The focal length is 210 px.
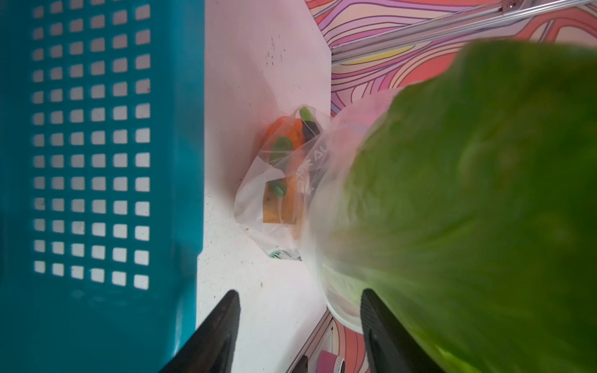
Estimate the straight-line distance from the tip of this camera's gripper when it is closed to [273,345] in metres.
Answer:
0.333

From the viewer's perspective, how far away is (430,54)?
0.563 meters

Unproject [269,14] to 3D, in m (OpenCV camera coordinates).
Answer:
(-0.050, -0.250, 0.331)

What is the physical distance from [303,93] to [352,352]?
2.220ft

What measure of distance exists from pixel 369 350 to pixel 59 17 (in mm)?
200

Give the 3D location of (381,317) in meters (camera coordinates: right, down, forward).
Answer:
(0.029, 0.044, 0.073)

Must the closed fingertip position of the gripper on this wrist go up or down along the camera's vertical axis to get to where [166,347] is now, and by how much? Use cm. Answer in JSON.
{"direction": "down", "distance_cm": 1.9}

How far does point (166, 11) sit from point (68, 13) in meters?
0.057

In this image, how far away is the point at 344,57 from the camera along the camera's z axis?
0.656 meters

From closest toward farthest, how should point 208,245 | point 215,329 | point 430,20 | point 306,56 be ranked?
1. point 215,329
2. point 208,245
3. point 306,56
4. point 430,20

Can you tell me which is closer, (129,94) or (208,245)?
(129,94)

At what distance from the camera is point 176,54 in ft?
0.297

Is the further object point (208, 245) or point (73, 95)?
point (208, 245)

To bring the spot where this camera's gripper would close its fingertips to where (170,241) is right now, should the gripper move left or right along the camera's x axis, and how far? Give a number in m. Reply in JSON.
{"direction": "left", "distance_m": 0.057}

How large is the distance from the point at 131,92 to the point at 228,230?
0.619 ft

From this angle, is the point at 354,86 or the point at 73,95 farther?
the point at 354,86

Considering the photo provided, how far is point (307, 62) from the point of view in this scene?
462 mm

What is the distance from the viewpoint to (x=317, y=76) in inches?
20.45

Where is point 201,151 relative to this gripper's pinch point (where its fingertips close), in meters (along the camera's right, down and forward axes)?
(-0.048, -0.065, 0.010)

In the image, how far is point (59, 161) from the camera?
0.107 metres

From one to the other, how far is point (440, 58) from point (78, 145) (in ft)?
2.361

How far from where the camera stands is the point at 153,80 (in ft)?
0.300

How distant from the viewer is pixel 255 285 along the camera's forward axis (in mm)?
307

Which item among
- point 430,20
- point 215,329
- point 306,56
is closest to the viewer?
point 215,329

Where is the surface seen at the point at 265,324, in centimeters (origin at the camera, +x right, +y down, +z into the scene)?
(-5.5, 20.8, 32.9)

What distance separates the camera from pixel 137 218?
96mm

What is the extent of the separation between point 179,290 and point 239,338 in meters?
0.236
